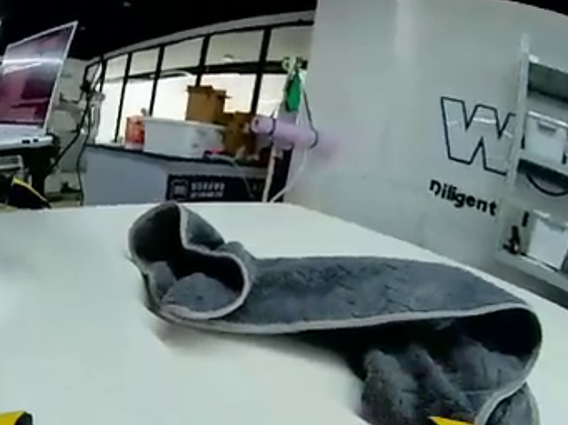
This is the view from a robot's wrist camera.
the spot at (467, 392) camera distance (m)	0.2
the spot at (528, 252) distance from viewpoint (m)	1.8
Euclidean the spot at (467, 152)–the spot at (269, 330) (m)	2.7
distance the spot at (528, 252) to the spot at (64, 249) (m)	2.4
